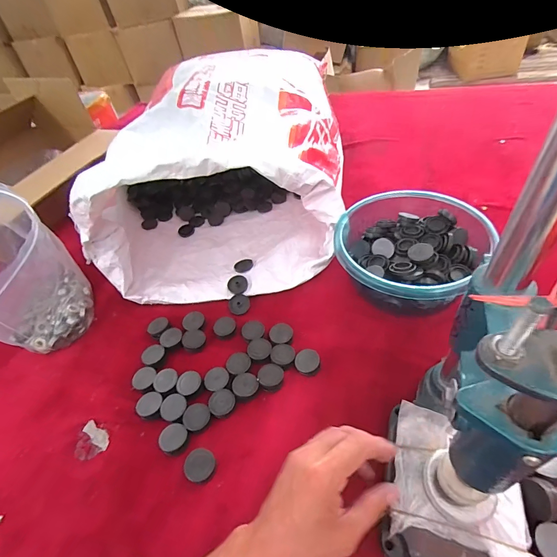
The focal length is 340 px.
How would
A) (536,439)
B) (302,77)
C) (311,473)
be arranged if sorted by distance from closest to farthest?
1. (536,439)
2. (311,473)
3. (302,77)

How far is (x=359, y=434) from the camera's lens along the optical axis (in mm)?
295

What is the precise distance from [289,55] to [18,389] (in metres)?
0.976

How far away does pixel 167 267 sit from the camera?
0.597 m

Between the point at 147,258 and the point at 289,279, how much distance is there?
11.07 inches

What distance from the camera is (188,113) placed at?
2.047 feet

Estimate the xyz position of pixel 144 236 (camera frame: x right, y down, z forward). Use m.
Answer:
(-0.276, -0.087, 0.692)

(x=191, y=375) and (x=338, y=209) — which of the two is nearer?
(x=191, y=375)

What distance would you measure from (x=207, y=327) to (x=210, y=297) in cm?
5.8

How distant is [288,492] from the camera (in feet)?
0.883

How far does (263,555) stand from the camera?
252mm

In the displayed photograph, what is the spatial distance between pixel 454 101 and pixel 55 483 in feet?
3.619

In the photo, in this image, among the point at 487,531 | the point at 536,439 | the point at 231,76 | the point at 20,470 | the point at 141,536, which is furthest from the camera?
the point at 231,76

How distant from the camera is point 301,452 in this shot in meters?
0.288

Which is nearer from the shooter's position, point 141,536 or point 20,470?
point 141,536

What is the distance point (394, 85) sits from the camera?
1667 millimetres

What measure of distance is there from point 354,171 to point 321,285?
35.5cm

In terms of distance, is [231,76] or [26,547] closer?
[26,547]

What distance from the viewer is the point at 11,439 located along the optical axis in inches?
17.30

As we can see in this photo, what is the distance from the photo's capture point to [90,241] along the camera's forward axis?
0.517 metres

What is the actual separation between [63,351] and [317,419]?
15.92 inches

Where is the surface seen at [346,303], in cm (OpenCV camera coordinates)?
(10.0, 3.7, 49.6)

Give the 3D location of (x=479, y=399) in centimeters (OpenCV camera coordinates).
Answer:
(11.7, 7.1, 19.5)
